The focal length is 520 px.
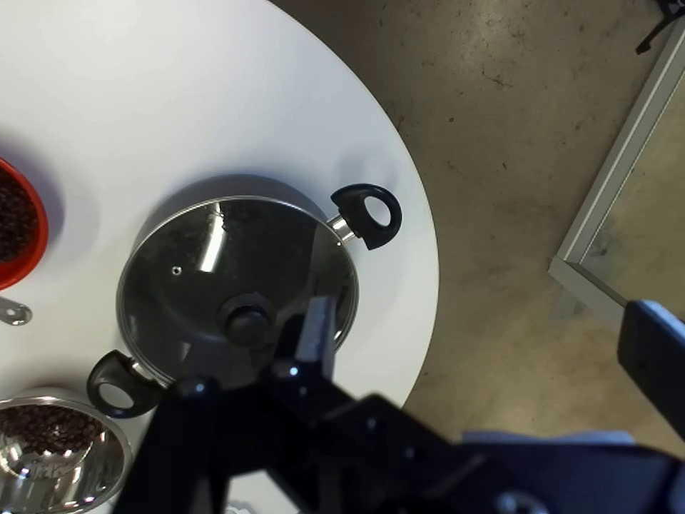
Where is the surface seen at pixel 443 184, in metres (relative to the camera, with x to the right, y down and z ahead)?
(0.305, -0.219, 1.560)

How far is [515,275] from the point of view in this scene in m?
1.766

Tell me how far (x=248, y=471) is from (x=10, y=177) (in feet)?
1.730

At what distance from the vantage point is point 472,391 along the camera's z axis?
77.54 inches

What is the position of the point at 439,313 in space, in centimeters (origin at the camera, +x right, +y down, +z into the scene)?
(33.2, 19.4, 177.6)

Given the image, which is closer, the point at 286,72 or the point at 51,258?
the point at 286,72

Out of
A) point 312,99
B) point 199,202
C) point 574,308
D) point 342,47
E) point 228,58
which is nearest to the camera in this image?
point 199,202

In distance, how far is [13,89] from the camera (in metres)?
0.522

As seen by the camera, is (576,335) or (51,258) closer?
(51,258)

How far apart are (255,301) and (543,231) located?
1.410 m

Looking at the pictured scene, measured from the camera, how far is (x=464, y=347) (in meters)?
1.865

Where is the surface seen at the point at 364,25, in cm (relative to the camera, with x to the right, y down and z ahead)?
(5.6, -58.4, 131.9)

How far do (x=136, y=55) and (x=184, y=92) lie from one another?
5.4 centimetres

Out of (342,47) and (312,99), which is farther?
(342,47)

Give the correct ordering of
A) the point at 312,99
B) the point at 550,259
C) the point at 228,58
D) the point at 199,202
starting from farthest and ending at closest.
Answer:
the point at 550,259 → the point at 312,99 → the point at 228,58 → the point at 199,202

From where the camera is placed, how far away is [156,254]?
510mm

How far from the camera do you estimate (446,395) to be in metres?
1.951

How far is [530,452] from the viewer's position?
3.66 inches

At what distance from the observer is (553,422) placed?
2148mm

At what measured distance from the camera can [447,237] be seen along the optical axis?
1647mm

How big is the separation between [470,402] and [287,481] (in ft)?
6.588

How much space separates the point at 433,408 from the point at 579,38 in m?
1.346

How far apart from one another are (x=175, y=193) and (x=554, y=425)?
205.2 centimetres
